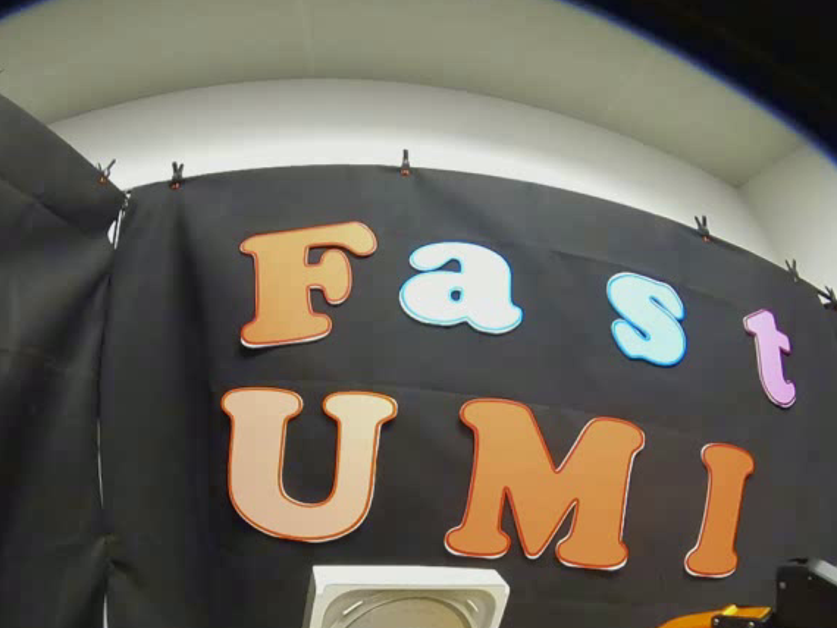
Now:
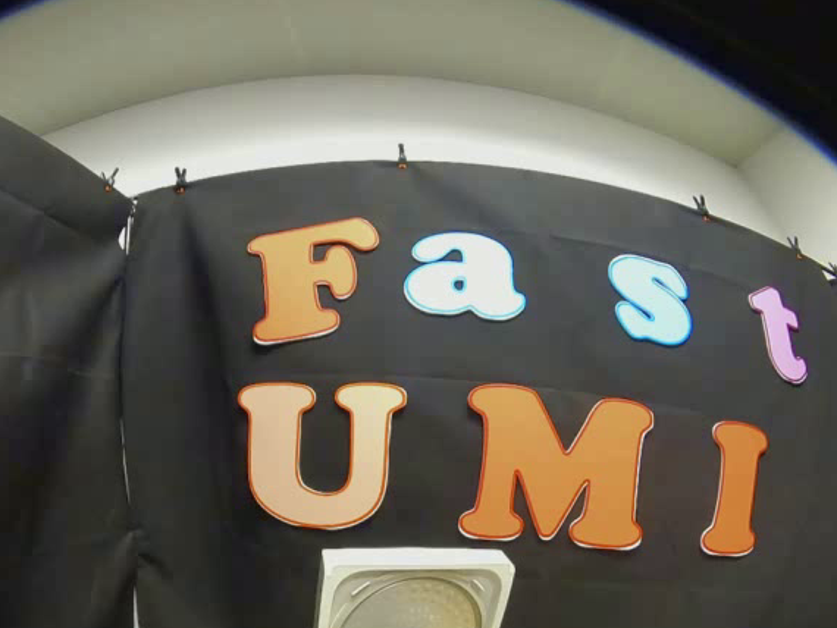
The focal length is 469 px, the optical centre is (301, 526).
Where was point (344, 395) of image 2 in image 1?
[332, 403]
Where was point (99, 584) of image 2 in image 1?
[68, 591]
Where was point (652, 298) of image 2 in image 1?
[649, 317]
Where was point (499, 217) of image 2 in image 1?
[500, 229]
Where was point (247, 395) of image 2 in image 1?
[231, 399]
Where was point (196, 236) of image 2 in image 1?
[187, 234]
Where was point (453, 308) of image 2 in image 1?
[448, 319]
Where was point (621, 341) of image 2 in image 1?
[616, 359]
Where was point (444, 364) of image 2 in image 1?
[436, 375]
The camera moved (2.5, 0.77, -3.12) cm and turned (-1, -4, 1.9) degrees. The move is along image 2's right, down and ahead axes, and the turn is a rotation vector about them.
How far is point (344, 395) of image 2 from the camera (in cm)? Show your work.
Same point in image 1: (332, 403)
Lens distortion: too large to triangulate
Estimated depth ≈ 85.1 cm
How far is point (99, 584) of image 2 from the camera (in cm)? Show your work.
Same point in image 1: (68, 591)
Lens distortion: too large to triangulate
Estimated depth ≈ 93.8 cm
